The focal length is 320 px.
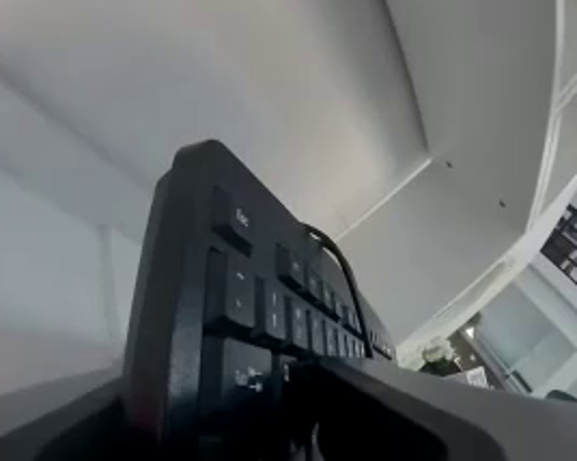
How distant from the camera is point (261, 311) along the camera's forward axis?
10.5cm

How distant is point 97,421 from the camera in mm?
71

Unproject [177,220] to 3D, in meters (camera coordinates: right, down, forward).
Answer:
(-0.033, -0.003, 0.094)

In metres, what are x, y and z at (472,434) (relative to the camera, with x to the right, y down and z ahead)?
(0.044, 0.048, 0.067)

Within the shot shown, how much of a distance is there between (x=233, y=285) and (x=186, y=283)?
0.051 feet

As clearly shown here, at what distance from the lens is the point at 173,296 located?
8.5 centimetres

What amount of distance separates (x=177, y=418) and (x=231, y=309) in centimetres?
3.4

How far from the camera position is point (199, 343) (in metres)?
0.086

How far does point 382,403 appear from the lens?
8.6 centimetres

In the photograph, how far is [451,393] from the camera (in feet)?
0.286

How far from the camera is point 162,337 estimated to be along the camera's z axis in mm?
79

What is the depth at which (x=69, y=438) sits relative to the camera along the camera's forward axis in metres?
0.062

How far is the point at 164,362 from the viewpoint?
0.251 feet

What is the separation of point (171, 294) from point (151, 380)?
0.076 ft

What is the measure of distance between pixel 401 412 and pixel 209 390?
0.052m

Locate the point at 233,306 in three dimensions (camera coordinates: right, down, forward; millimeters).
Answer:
(-16, 23, 95)
